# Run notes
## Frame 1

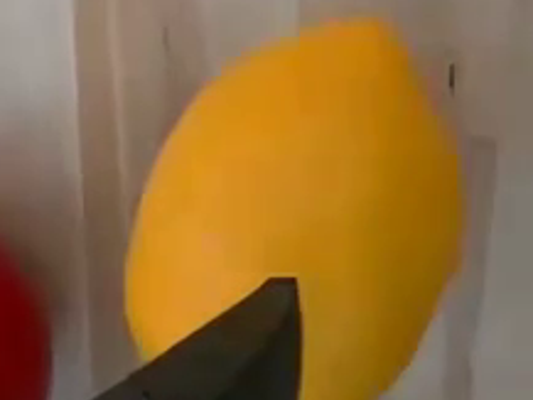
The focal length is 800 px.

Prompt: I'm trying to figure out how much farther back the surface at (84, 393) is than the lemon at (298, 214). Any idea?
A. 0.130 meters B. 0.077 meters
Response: B

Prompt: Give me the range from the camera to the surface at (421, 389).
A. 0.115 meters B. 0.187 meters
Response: B

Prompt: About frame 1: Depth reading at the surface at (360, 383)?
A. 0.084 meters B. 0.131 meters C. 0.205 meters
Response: B

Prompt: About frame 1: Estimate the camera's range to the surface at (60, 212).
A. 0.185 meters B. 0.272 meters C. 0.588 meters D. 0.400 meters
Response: A

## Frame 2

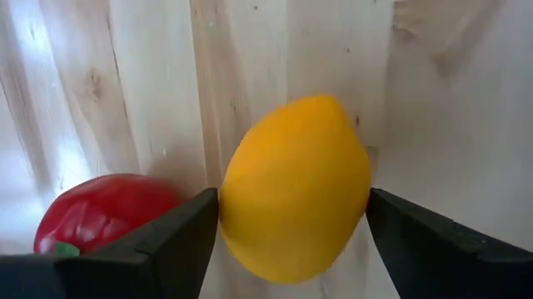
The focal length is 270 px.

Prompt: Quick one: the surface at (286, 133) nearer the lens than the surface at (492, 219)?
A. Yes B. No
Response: A

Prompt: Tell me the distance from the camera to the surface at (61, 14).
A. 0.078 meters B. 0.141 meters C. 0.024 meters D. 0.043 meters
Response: B

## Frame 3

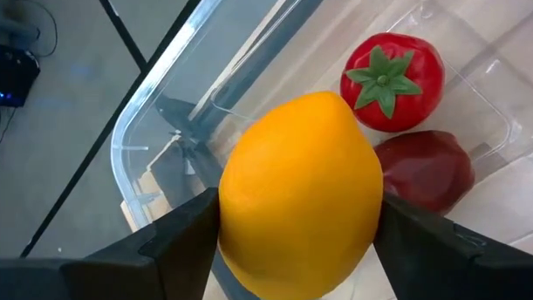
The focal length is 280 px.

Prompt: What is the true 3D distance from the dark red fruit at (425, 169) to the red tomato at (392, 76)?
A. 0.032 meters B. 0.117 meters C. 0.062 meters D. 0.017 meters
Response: C

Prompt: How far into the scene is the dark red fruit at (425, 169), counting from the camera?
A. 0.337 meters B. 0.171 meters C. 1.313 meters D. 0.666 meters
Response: B

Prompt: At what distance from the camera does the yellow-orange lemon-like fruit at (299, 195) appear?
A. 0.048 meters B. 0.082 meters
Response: B

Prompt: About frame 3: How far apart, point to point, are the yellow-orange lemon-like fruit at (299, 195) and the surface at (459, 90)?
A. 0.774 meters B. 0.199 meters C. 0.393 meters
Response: B

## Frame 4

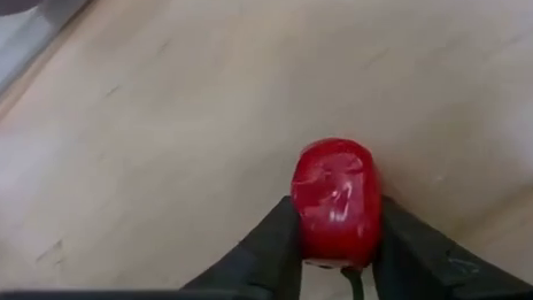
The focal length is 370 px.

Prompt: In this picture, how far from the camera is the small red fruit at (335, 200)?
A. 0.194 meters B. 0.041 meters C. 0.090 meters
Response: C

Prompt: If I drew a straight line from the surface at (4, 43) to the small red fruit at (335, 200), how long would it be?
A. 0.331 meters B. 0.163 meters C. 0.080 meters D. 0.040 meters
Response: B

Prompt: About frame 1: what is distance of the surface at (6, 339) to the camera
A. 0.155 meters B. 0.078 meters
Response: A

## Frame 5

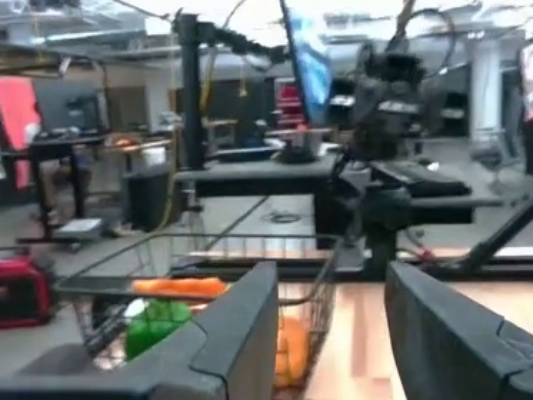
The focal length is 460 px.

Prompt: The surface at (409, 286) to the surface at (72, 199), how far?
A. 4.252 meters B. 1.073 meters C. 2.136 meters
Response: A

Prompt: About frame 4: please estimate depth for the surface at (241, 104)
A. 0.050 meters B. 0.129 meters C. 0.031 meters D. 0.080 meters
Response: B

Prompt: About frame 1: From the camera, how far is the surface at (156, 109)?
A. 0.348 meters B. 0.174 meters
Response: B

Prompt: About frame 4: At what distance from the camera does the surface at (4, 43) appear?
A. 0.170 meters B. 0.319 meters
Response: A

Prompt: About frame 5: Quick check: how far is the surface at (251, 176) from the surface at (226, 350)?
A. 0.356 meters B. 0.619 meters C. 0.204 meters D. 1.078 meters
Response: D

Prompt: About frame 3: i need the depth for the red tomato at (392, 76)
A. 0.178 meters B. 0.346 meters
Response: A

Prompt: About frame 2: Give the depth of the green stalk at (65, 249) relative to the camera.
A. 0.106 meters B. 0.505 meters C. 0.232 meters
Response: A

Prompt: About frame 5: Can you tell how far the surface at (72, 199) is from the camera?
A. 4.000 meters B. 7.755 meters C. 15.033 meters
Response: A

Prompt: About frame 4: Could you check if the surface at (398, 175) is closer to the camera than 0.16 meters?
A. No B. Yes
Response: B

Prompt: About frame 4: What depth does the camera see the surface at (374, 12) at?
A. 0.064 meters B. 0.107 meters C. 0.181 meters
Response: B

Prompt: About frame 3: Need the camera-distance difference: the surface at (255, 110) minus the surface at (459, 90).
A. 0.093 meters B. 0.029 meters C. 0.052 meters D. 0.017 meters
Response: A

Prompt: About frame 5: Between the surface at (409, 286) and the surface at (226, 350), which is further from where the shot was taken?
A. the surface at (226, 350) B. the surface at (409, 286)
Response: B

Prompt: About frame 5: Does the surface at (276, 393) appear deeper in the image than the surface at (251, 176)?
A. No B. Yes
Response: A

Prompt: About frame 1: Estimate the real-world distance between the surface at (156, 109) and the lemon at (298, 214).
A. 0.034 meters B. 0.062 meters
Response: B

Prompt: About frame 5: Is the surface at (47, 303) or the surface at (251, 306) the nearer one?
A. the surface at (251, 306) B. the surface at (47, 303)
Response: A

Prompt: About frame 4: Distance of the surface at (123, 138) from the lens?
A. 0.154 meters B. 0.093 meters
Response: A

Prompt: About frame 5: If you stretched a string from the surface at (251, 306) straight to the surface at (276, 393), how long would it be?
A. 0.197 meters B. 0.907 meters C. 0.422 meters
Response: C

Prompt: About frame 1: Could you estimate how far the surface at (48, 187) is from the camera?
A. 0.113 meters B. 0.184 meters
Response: B

